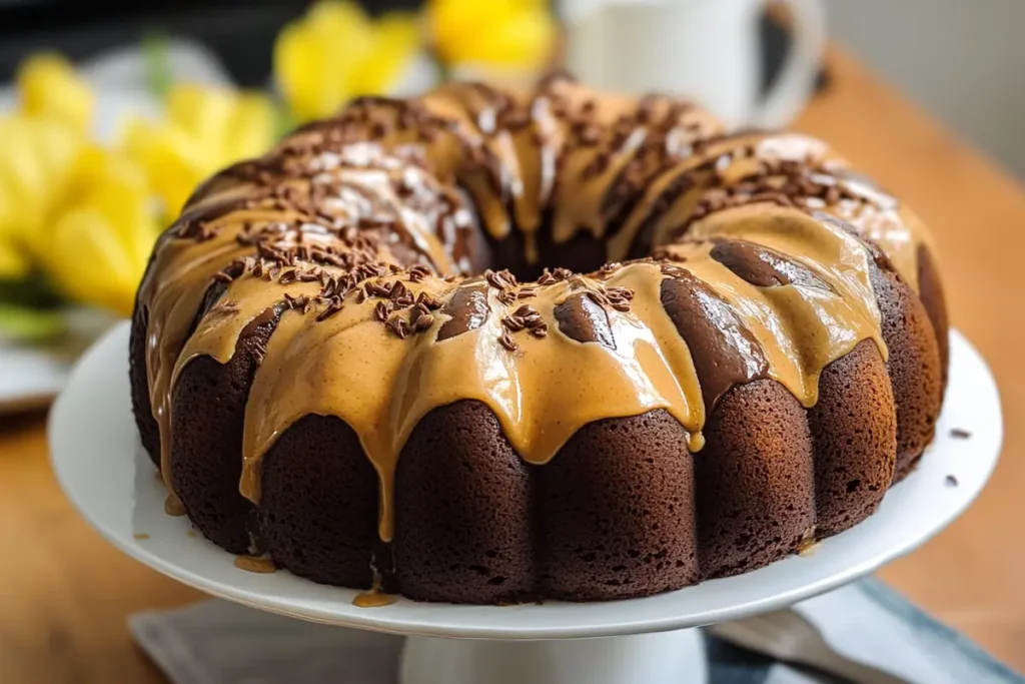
what's the real distance the yellow flower at (101, 232) to the cake stand rim at (449, 616)
Use centimetres.
Answer: About 31.8 centimetres apart.
Determine the physical width of the yellow flower at (101, 232). Use centimetres.
Answer: Around 4.4 centimetres across.
Depth estimate for the cake stand rim at (449, 616), please. Use centimetres.
Answer: Close to 60.4 centimetres.
Along its longest axis, how long is the chocolate bundt cake at (537, 348)? Use centimetres.
Answer: around 24.6 centimetres
How long do you think the cake stand rim at (449, 616) is? Use centimetres.
Answer: Approximately 26.0 centimetres.
Which is nearer to the camera, would you say: the yellow flower at (101, 232) or the chocolate bundt cake at (537, 348)?
Answer: The chocolate bundt cake is nearer.
